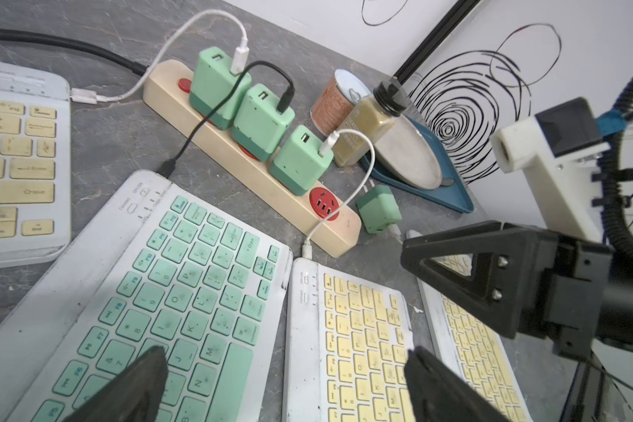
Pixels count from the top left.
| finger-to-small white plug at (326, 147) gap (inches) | 6.0 |
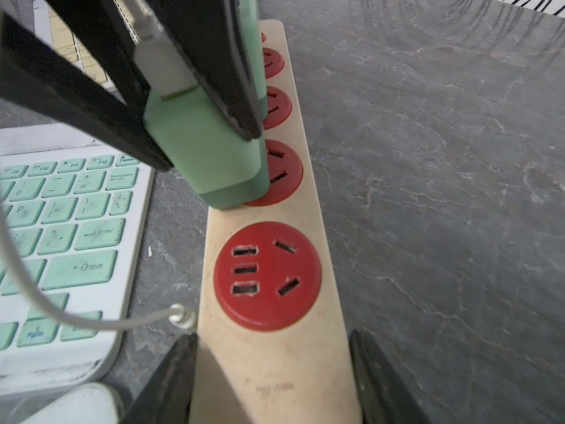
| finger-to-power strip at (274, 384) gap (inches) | 0.6 |
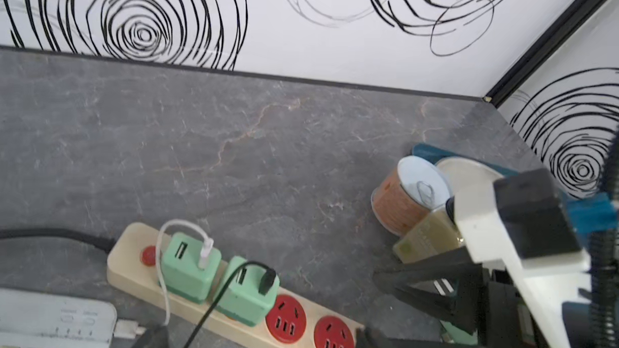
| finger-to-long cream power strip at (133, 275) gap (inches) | 8.5 |
